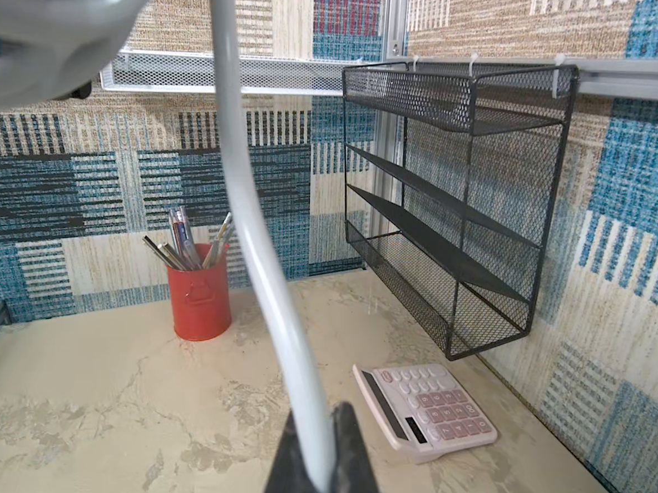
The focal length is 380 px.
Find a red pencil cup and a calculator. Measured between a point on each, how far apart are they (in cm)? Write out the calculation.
Red pencil cup: pixel (198, 288), depth ≈ 56.1 cm
Calculator: pixel (429, 416), depth ≈ 44.4 cm
Gap in the image plane ≈ 33.2 cm
Depth gap = 56.1 - 44.4 = 11.7 cm
Total distance = sqrt(gap in the image plane^2 + depth gap^2) = sqrt(33.2^2 + 11.7^2) = 35.2 cm
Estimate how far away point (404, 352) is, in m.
0.577
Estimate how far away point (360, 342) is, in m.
0.596
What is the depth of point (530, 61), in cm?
42.2
